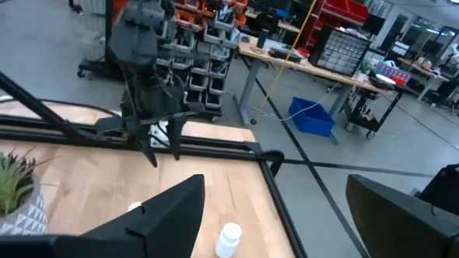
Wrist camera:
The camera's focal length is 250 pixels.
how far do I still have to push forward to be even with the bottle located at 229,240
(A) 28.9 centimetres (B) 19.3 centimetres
(A)
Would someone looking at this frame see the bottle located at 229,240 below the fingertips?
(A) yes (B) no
(A)
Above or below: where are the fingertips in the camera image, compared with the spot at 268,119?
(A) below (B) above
(A)
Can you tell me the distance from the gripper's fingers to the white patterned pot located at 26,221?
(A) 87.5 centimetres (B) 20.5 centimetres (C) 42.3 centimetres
(C)
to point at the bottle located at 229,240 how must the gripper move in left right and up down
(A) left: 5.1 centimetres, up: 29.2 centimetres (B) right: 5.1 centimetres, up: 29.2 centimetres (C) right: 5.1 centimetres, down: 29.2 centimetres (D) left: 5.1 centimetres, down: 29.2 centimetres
(D)
